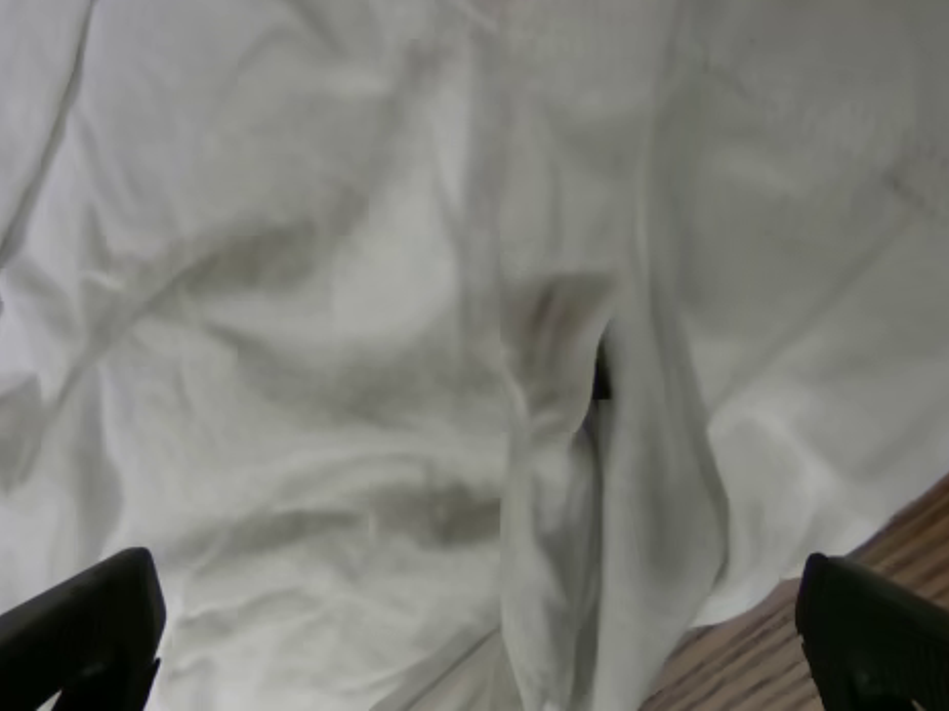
Input: Is 2 in more than the distance from the fingertips to the white fabric at 316,195? Write 1 for yes and 0 for no.
Output: 0
